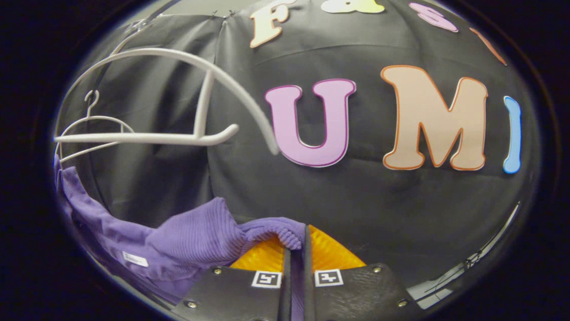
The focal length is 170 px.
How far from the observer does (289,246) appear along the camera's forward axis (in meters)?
0.096

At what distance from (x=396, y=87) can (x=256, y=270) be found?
1.411ft

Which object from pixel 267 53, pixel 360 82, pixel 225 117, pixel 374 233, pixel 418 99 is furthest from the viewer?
pixel 225 117

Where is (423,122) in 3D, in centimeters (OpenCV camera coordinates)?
(32.4, -10.3, 26.4)

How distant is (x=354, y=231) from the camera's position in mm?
433

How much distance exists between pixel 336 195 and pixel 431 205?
30.4 cm

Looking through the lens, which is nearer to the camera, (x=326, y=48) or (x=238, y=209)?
(x=326, y=48)

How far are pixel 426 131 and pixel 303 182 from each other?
0.400 meters

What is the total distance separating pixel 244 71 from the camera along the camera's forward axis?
1.864 feet

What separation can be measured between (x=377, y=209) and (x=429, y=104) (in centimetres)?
35.7

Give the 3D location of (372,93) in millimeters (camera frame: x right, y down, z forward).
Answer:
(218, -192, 331)

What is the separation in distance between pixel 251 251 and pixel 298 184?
1.411ft

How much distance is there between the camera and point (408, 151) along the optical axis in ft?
1.026

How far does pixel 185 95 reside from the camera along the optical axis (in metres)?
0.548

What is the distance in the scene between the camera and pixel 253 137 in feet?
1.896

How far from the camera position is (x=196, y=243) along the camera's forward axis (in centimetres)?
10.6

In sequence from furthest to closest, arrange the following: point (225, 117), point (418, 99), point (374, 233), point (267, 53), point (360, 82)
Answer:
point (225, 117)
point (267, 53)
point (374, 233)
point (360, 82)
point (418, 99)

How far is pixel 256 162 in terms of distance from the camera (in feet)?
1.920

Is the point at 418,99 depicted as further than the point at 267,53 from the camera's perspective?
No

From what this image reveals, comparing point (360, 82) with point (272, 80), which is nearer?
point (360, 82)

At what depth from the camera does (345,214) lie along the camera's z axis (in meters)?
0.445

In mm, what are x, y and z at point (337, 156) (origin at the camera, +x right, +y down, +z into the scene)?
(146, -14, 430)

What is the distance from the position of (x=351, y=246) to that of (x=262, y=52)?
2.891 ft
